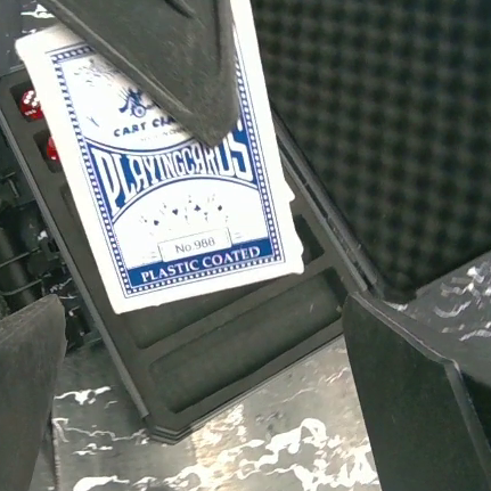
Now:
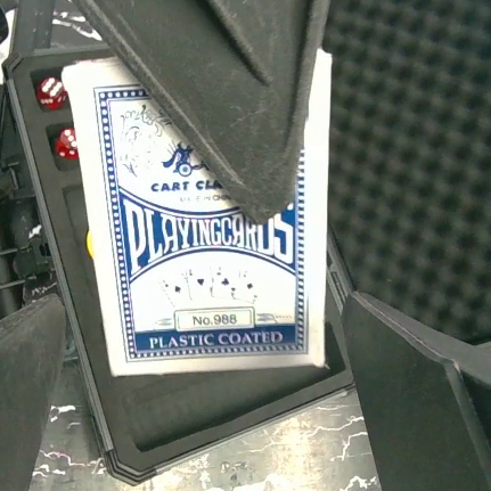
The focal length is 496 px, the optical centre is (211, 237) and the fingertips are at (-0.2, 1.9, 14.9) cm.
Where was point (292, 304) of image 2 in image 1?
[261, 218]
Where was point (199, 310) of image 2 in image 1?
[180, 239]
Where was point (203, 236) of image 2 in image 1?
[169, 169]
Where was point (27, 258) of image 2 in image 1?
[39, 258]
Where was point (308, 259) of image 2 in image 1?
[267, 172]
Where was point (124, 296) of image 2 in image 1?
[110, 237]
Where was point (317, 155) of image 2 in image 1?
[253, 77]
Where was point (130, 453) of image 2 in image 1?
[165, 416]
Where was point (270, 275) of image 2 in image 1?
[236, 194]
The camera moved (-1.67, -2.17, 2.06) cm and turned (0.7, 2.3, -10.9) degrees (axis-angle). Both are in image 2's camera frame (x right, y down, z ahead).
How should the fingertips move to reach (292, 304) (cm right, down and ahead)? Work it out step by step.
Same point in image 1: (261, 218)
Lens distortion: small
With the camera's turn undone = (261, 218) rotated by (-0.7, -2.3, 10.9) degrees = (243, 232)
Parallax in y = 232 - 304 = -72 px
Pixels from centre = 232 - 237 = -5 px
Depth = (focal length × move down - pixels from centre × move ahead) / parallax = (496 × (-2.17) - (-5) × 2.06) / (-72) = (-1076.32 - (-10.3)) / (-72) = -1066.02 / (-72) = 14.8 cm
Right of the camera = (x - centre x) × depth / focal length = (292 - 211) × 14.8 / 496 = 2.4 cm
Down from the camera = (y - centre y) × depth / focal length = (304 - 237) × 14.8 / 496 = 2.0 cm
Offset = (right, down, depth) - fingertips = (2.4, 2.0, 14.8) - (-0.2, 1.9, 14.9) = (2.6, 0.1, -0.1) cm
Between the fingers? maybe
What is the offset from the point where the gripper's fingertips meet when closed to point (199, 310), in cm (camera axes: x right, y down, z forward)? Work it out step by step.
Same point in image 1: (180, 239)
Lens distortion: small
With the camera's turn undone = (180, 239) rotated by (-0.7, -2.3, 10.9) degrees = (160, 237)
Parallax in y = 237 - 310 = -73 px
Pixels from centre = 237 - 237 = 0 px
Depth = (focal length × move down - pixels from centre × move ahead) / parallax = (496 × (-2.17) - 0 × 2.06) / (-73) = (-1076.32 - 0) / (-73) = -1076.32 / (-73) = 14.7 cm
Right of the camera = (x - centre x) × depth / focal length = (199 - 211) × 14.7 / 496 = -0.4 cm
Down from the camera = (y - centre y) × depth / focal length = (310 - 237) × 14.7 / 496 = 2.2 cm
Offset = (right, down, depth) - fingertips = (-0.4, 2.2, 14.7) - (-0.2, 1.9, 14.9) = (-0.2, 0.3, -0.2) cm
Between the fingers? yes
